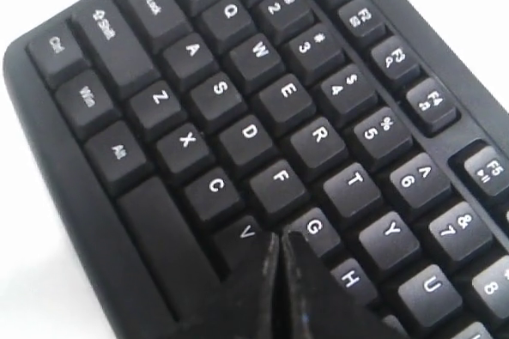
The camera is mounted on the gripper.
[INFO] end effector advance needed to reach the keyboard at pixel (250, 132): 0.03 m.
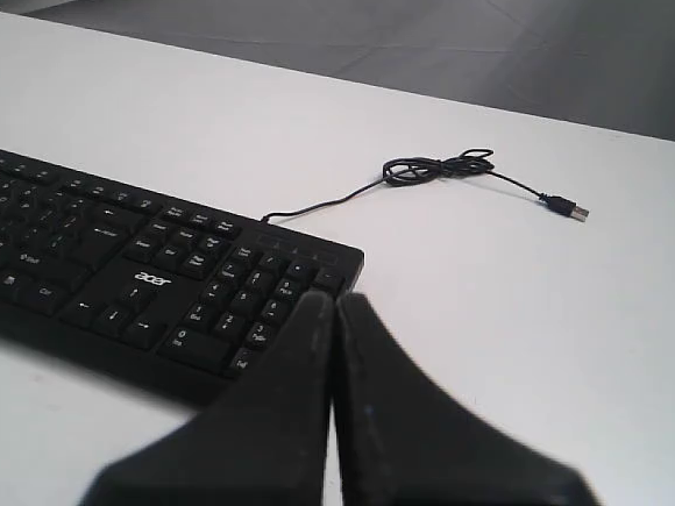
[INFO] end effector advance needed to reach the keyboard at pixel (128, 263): 0.22 m.
